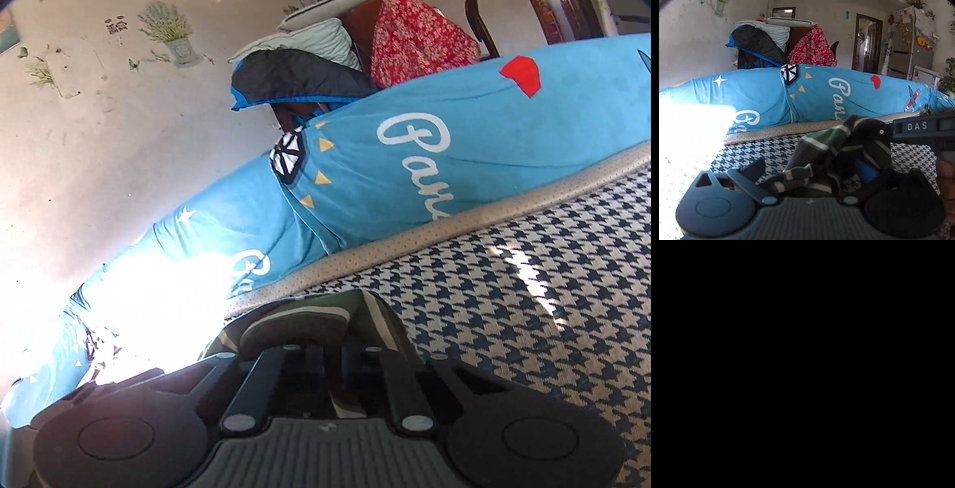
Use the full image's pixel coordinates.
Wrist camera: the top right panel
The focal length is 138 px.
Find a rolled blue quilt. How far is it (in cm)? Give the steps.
Position in the image: (816, 92)
Edge pixels: (803, 64), (809, 122)
Size in the image = √((809 - 803)² + (122 - 64)²) = 58 px
Real size ≈ 17.7 cm
Distance from the camera = focal length · real size / size in the image = 138 · 17.7 / 58 = 42.1 cm
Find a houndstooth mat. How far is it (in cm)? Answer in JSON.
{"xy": [763, 153], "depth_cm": 30.4}
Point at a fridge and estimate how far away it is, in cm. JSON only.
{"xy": [911, 46], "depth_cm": 142.6}
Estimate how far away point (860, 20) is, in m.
2.973
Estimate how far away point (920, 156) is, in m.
0.323
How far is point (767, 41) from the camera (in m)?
0.968
